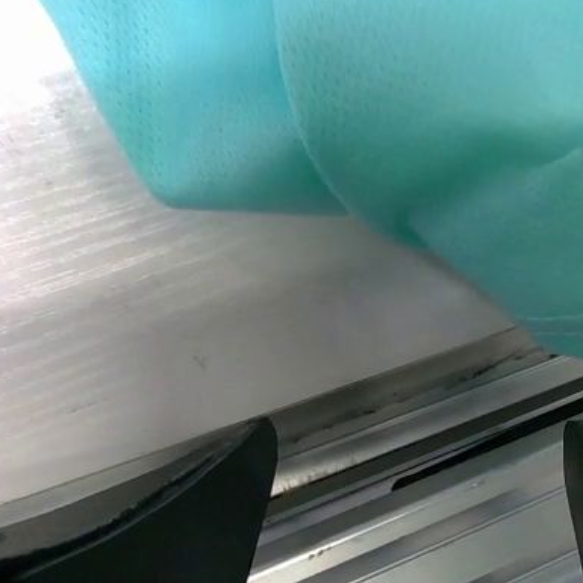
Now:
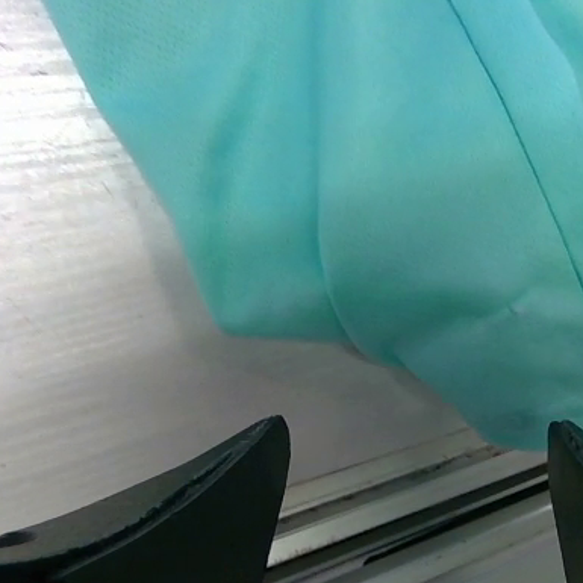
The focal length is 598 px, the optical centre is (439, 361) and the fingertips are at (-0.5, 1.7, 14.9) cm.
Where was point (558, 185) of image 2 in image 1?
out of view
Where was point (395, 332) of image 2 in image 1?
[409, 194]
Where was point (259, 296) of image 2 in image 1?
[205, 148]
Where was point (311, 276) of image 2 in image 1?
[272, 112]
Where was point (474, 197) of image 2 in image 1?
out of view
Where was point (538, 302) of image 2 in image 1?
out of view
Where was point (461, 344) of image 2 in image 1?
[509, 208]
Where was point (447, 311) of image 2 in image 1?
[485, 156]
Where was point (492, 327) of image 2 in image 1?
[557, 179]
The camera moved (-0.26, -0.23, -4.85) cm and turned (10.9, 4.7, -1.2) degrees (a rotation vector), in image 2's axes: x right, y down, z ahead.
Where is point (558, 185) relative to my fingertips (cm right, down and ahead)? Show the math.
Match in image 1: out of view, so can't triangulate
Estimated depth ≈ 15.2 cm
Right of the camera = (x - centre x) * depth / focal length = (558 - 439) * 15.2 / 598 = 3.0 cm
Down from the camera = (y - centre y) * depth / focal length = (185 - 361) * 15.2 / 598 = -4.5 cm
Offset = (right, down, depth) - fingertips = (3.0, -4.5, 15.2) - (-0.5, 1.7, 14.9) = (3.5, -6.2, 0.3) cm
Is that point where the fingertips would close? no
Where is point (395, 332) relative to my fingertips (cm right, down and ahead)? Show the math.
Match in image 1: (409, 194)
Lens distortion: small
Without the rotation = (409, 194) rotated by (-10.9, -4.7, 1.2) degrees = (363, 310)
Parallax in x = 363 - 395 = -32 px
Pixels from centre = 363 - 439 = -76 px
Depth = (focal length * move right - pixels from centre * move ahead) / parallax = (598 * (-0.26) - (-76) * (-4.85)) / (-32) = (-155.48 - 368.6) / (-32) = -524.08 / (-32) = 16.4 cm
Right of the camera = (x - centre x) * depth / focal length = (395 - 439) * 16.4 / 598 = -1.2 cm
Down from the camera = (y - centre y) * depth / focal length = (332 - 361) * 16.4 / 598 = -0.8 cm
Offset = (right, down, depth) - fingertips = (-1.2, -0.8, 16.4) - (-0.5, 1.7, 14.9) = (-0.7, -2.5, 1.5) cm
Is that point where the fingertips would close? no
